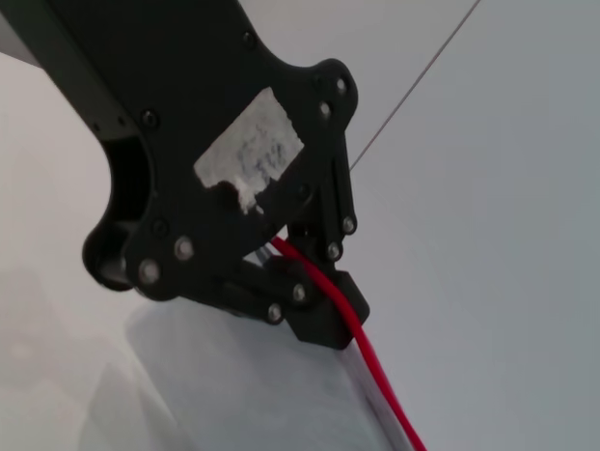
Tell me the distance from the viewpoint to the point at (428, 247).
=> 17.2 inches
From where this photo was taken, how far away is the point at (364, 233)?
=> 19.3 inches
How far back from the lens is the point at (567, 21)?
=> 15.3 inches
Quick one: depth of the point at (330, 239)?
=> 6.2 inches
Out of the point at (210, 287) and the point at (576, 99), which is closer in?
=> the point at (210, 287)
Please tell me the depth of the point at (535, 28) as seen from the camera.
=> 16.0 inches
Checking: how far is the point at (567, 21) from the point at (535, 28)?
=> 0.9 inches
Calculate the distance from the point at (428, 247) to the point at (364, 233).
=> 2.7 inches
